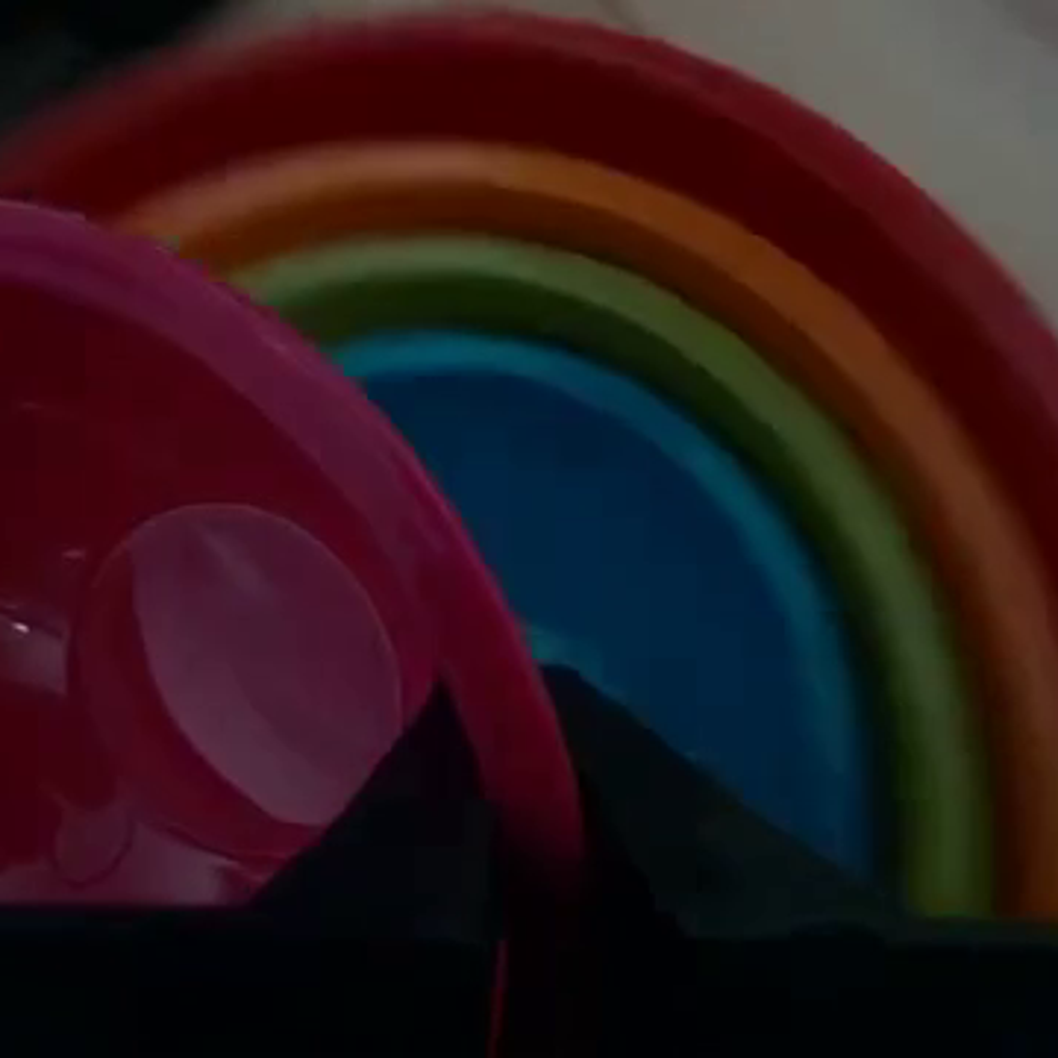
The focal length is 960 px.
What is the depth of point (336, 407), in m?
0.081
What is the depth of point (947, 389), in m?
0.123
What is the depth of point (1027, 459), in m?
0.116
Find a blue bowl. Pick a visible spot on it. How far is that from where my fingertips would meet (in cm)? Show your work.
Where the fingertips would meet: at (514, 693), depth ~ 10.9 cm
Blue bowl: at (645, 556), depth ~ 16.0 cm
Ahead = object depth - fingertip depth = 16.0 - 10.9 = 5.1 cm
Right of the fingertips ~ 2.7 cm
Down from the fingertips ~ -1.4 cm
Total distance = sqrt(ahead**2 + right**2 + down**2) = sqrt(5.1**2 + 2.7**2 + (-1.4)**2) = 5.9 cm
